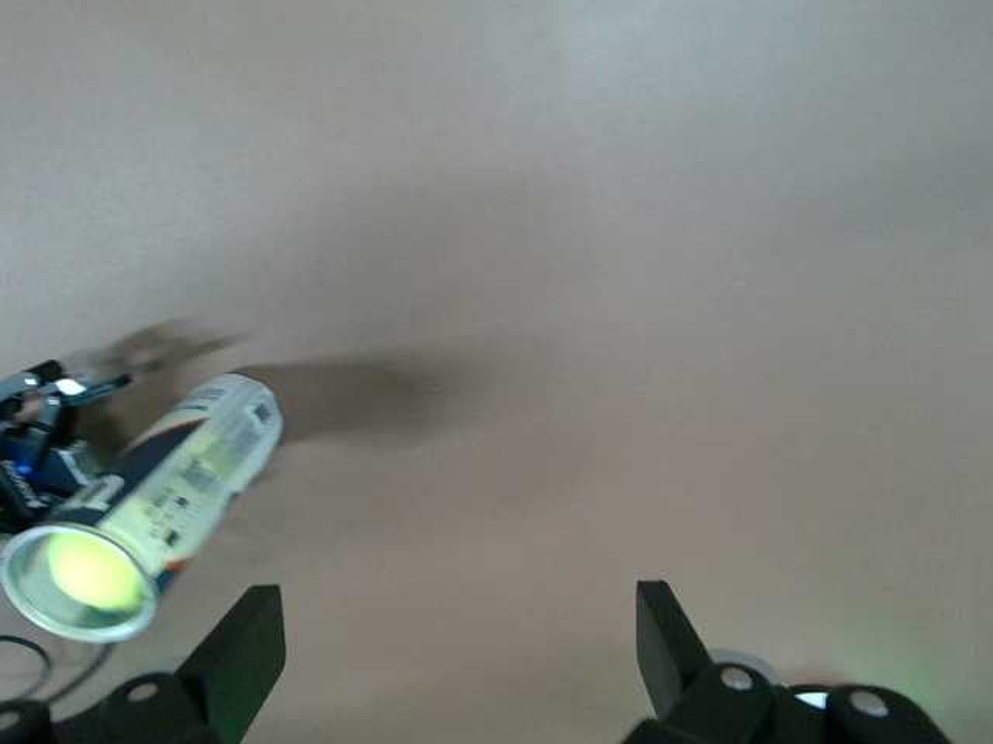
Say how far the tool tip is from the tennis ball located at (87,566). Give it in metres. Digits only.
0.254
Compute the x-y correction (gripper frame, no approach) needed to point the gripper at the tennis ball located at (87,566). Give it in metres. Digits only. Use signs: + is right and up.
(-0.203, -0.057)
